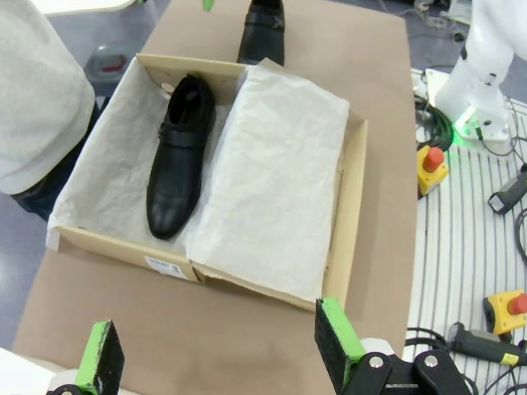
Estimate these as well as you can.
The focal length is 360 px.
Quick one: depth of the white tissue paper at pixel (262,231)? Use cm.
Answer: 49.3
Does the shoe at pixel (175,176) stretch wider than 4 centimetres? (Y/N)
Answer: Y.
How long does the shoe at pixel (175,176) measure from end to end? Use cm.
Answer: 27.9
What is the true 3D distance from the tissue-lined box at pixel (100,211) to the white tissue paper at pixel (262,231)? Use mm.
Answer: 287
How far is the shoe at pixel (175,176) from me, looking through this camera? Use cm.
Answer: 56.9
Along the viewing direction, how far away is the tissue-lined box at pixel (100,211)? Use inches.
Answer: 23.7
